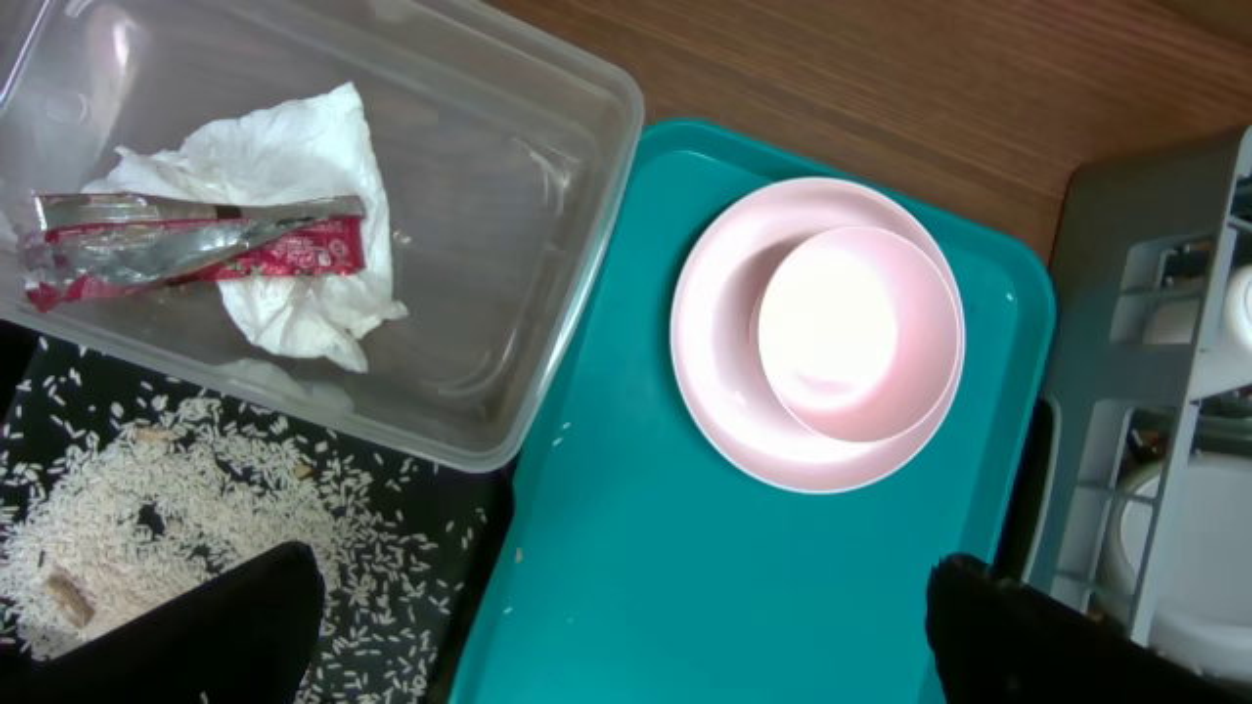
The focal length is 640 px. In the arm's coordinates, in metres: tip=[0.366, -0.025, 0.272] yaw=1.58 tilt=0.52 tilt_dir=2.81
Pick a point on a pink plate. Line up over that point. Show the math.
Pink plate: pixel (785, 452)
Going straight down, the gripper lands at: (537, 426)
Offset right in the image ≈ 0.147 m
Offset up in the image ≈ -0.016 m
Image right, in the arm's axes = (cos(yaw), sin(yaw)) = (cos(1.58), sin(1.58)) = (-0.009, 1.000)
Image up, in the arm's axes = (-sin(yaw), cos(yaw)) = (-1.000, -0.009)
Move = offset right × image right + offset up × image up = 0.147 × (-0.009, 1.000) + (-0.016) × (-1.000, -0.009) = (0.015, 0.147) m
New position = tip + move = (0.366, -0.025) + (0.015, 0.147) = (0.381, 0.122) m
Length of the move = √(0.015² + 0.147²) = 0.148 m
Lined up before the move (within 0.02 m)? 0.148 ≥ 0.02, so no
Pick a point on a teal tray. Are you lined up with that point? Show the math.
Teal tray: pixel (697, 585)
Going straight down, the gripper lands at: (537, 426)
Offset right in the image ≈ 0.097 m
Offset up in the image ≈ -0.097 m
Image right, in the arm's axes = (cos(yaw), sin(yaw)) = (cos(1.58), sin(1.58)) = (-0.009, 1.000)
Image up, in the arm's axes = (-sin(yaw), cos(yaw)) = (-1.000, -0.009)
Move = offset right × image right + offset up × image up = 0.097 × (-0.009, 1.000) + (-0.097) × (-1.000, -0.009) = (0.096, 0.098) m
New position = tip + move = (0.366, -0.025) + (0.096, 0.098) = (0.462, 0.073) m
Length of the move = √(0.096² + 0.098²) = 0.137 m
Lined up (within 0.02 m)? 0.137 ≥ 0.02, so no
